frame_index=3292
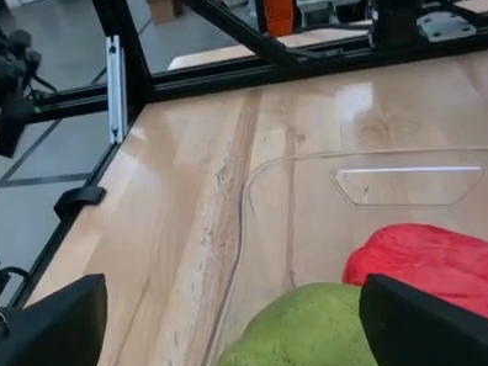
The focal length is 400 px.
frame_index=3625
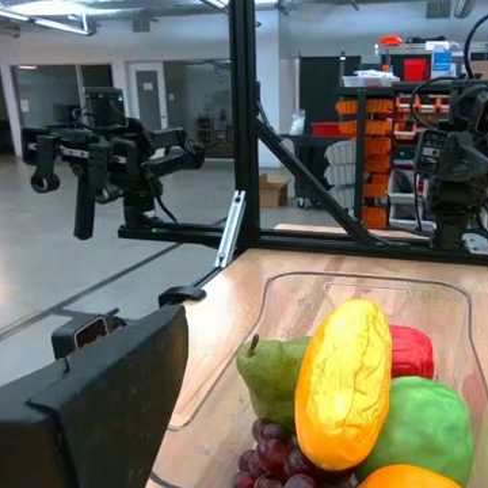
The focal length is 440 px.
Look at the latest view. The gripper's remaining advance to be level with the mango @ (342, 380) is 94 millimeters.
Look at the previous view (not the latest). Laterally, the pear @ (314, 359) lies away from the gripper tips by 36 millimeters to the right.
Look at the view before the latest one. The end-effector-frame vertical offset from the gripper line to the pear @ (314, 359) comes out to 49 millimeters down.
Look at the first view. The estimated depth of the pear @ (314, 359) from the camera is 154 millimeters.
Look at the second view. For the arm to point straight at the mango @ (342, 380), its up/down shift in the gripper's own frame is 91 millimeters down.
